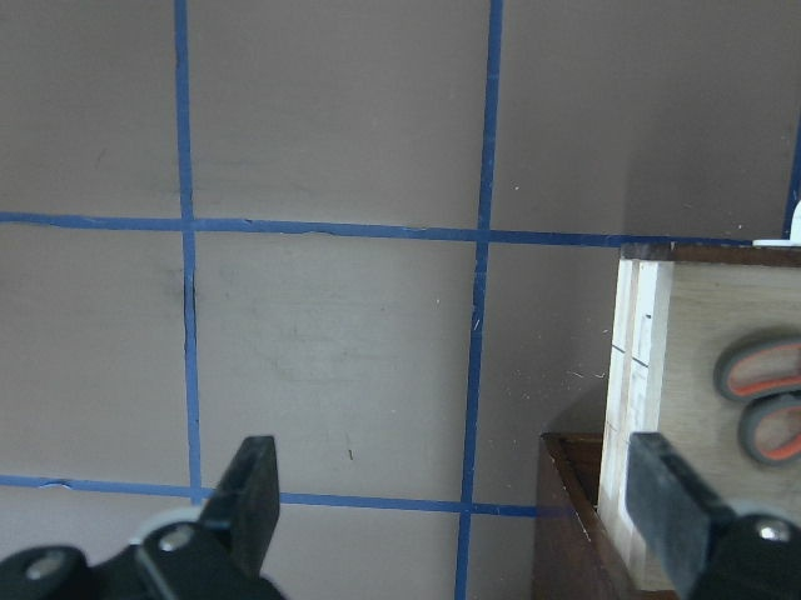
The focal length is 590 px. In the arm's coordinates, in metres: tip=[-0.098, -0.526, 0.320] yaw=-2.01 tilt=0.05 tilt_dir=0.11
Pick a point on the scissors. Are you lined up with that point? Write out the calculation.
Scissors: pixel (757, 375)
Spot straight below the gripper: (443, 280)
Offset right in the image ≈ 0.190 m
Offset up in the image ≈ -0.045 m
Image right, in the arm's axes = (cos(yaw), sin(yaw)) = (cos(-2.01), sin(-2.01)) = (-0.425, -0.905)
Image up, in the arm's axes = (-sin(yaw), cos(yaw)) = (0.905, -0.425)
Move = offset right × image right + offset up × image up = 0.190 × (-0.425, -0.905) + (-0.045) × (0.905, -0.425) = (-0.121, -0.153) m
Goal = tip + move = (-0.098, -0.526) + (-0.121, -0.153) = (-0.219, -0.679) m
Distance to move = √((-0.121)² + (-0.153)²) = 0.195 m
Lined up (within 0.02 m)? 0.195 ≥ 0.02, so no
